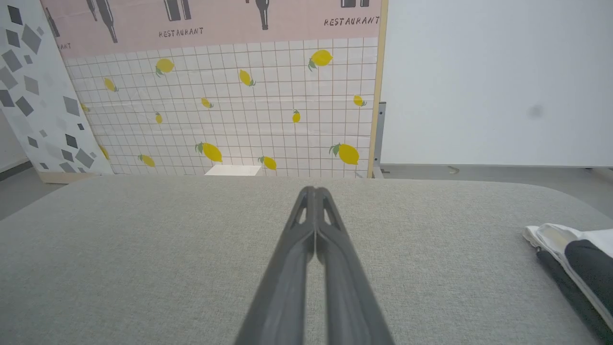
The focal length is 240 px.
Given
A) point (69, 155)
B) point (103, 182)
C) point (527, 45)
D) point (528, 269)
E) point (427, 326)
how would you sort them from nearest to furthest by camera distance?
point (427, 326), point (528, 269), point (103, 182), point (527, 45), point (69, 155)

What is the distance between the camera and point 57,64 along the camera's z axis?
0.93 metres

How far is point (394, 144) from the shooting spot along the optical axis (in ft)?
3.56

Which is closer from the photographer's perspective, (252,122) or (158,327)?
(158,327)

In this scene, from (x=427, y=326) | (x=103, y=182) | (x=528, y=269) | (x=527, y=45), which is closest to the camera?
(x=427, y=326)

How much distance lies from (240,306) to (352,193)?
24.2 cm

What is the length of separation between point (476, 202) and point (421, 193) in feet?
0.26

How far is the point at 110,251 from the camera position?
11.71 inches

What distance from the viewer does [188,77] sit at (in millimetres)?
891

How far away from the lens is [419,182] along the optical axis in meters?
0.43

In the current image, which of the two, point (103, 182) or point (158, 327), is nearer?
point (158, 327)

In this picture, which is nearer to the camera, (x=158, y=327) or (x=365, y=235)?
(x=158, y=327)

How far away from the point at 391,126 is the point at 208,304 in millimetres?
1005

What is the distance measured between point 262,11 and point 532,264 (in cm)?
90.1

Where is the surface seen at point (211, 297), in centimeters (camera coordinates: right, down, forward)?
(-9.5, 12.7, 23.5)

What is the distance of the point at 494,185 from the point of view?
16.53 inches

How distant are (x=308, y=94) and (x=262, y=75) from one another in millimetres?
181

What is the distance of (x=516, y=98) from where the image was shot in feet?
3.03

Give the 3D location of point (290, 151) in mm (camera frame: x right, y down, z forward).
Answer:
(-66, -87, 978)

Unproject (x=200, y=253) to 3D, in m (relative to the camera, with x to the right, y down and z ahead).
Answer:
(-0.130, 0.100, 0.287)

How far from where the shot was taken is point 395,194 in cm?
39.1

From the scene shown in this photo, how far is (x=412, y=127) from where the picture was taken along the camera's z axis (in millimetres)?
1036

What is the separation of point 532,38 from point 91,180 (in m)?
1.45
